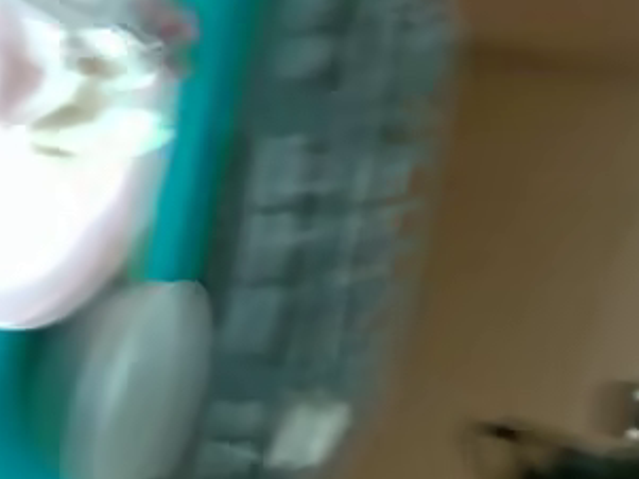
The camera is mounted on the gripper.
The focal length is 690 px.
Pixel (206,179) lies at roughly 18.0 inches from the camera.
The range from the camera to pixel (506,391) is 43.1 inches.
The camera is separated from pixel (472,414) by 43.2 inches.
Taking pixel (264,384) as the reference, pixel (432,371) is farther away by 24.9 inches.
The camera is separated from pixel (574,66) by 43.2 inches.
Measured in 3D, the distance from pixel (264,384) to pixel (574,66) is 32.1 inches.
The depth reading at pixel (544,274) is 43.0 inches.
